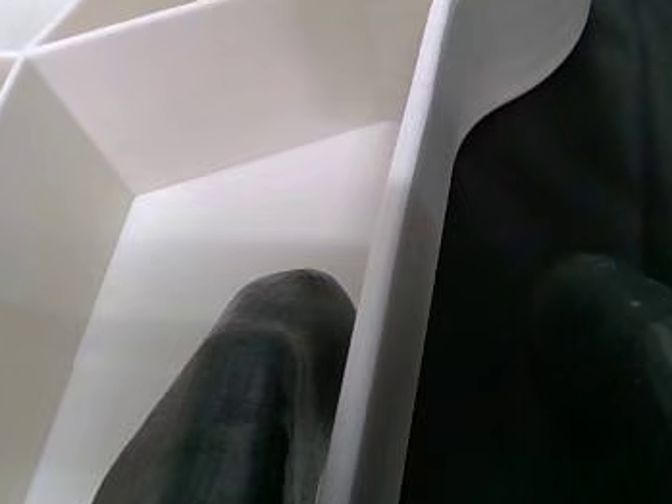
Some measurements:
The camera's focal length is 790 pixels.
1. Let me know the depth of the spot at pixel (51, 437). Answer in cm. Reply in plain English.
About 11.8 centimetres from the camera.
2. What's the range from the camera to the spot at pixel (603, 254)? Answer in cm. Reply in plain English.
I'd estimate 10.1 centimetres.
3. Please tell me the depth of the spot at pixel (295, 49) as seen from the camera. Answer in cm. Reply in plain English.
Looks like 10.5 centimetres.
